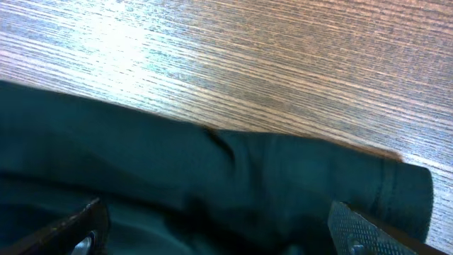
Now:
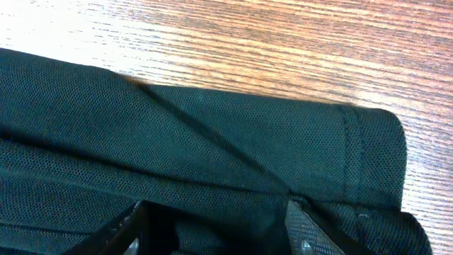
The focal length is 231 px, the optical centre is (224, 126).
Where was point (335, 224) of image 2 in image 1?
on the gripper
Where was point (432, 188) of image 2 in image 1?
out of view
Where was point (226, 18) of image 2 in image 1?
[324, 109]
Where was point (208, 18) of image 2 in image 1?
[309, 107]
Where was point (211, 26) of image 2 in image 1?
[310, 114]
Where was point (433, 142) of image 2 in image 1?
out of view
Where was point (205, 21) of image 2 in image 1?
[306, 109]
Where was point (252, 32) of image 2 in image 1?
[345, 124]
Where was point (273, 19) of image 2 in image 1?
[366, 116]
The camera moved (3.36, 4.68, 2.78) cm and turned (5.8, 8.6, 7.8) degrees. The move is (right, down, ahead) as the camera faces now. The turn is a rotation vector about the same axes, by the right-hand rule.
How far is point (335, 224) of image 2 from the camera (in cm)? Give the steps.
Match in image 1: it moves with the camera, so can't triangulate
Depth ≈ 9.6 cm
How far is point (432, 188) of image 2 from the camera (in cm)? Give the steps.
Match in image 1: out of view, so can't triangulate
Depth ≈ 10.4 cm
